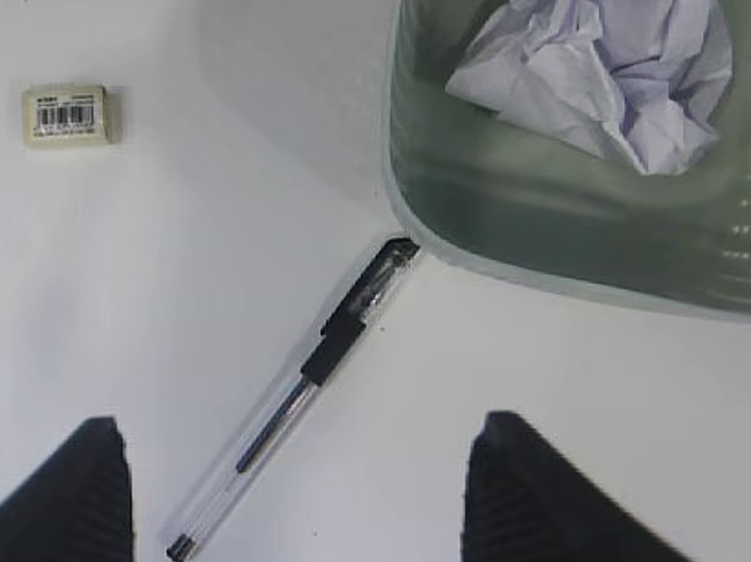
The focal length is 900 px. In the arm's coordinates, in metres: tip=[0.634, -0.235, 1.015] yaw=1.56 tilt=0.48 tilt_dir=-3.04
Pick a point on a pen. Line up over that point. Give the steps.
Pen: at (343, 332)
Spot straight below the gripper: (314, 347)
Gap right in the image ≈ 0.011 m
Gap up in the image ≈ 0.006 m
Image right, in the arm's axes = (cos(yaw), sin(yaw)) = (cos(1.56), sin(1.56)) = (0.011, 1.000)
Image up, in the arm's axes = (-sin(yaw), cos(yaw)) = (-1.000, 0.011)
Move = gap right × image right + gap up × image up = 0.011 × (0.011, 1.000) + 0.006 × (-1.000, 0.011) = (-0.006, 0.011) m
Target = tip + move = (0.634, -0.235) + (-0.006, 0.011) = (0.628, -0.224) m
Distance to move = √((-0.006)² + 0.011²) = 0.013 m
Already lined up (within 0.02 m)? 0.013 < 0.02, so yes
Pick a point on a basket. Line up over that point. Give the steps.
Basket: at (572, 242)
Spot straight below the gripper: (314, 347)
Gap right in the image ≈ 0.101 m
Gap up in the image ≈ 0.040 m
Image right, in the arm's axes = (cos(yaw), sin(yaw)) = (cos(1.56), sin(1.56)) = (0.011, 1.000)
Image up, in the arm's axes = (-sin(yaw), cos(yaw)) = (-1.000, 0.011)
Move = gap right × image right + gap up × image up = 0.101 × (0.011, 1.000) + 0.040 × (-1.000, 0.011) = (-0.039, 0.101) m
Target = tip + move = (0.634, -0.235) + (-0.039, 0.101) = (0.595, -0.134) m
Distance to move = √((-0.039)² + 0.101²) = 0.108 m
Already lined up (within 0.02 m)? 0.108 ≥ 0.02, so no
